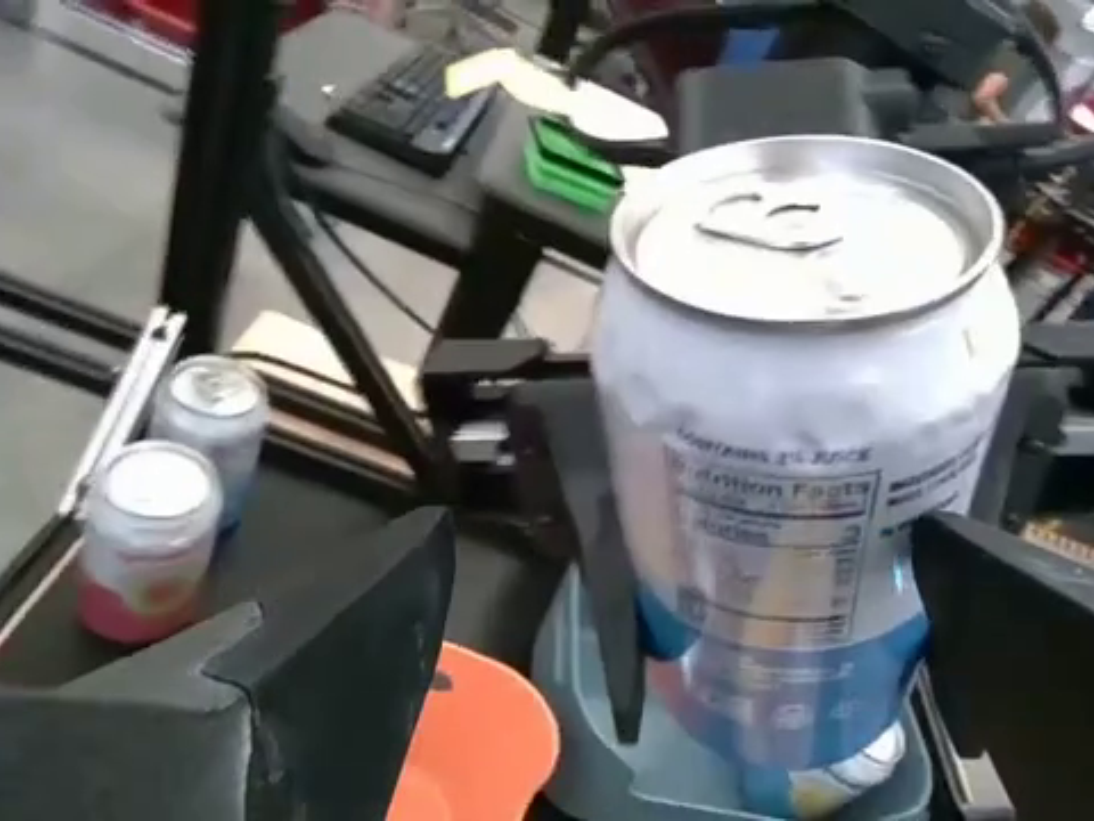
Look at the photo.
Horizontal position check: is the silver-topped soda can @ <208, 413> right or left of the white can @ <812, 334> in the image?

left

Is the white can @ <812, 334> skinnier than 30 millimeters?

no

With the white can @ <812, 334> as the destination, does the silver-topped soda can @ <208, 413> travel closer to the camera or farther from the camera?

closer

